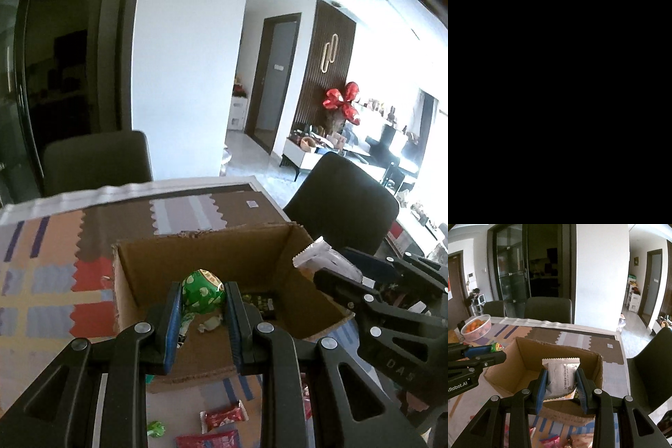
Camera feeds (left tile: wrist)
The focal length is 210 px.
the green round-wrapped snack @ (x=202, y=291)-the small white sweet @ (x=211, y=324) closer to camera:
green round-wrapped snack
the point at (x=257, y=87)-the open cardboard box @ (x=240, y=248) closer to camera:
open cardboard box @ (x=240, y=248)
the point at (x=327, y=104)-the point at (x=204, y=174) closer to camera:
point at (x=204, y=174)
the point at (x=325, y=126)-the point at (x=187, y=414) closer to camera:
point at (x=187, y=414)
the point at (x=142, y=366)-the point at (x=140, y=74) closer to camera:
point at (x=142, y=366)
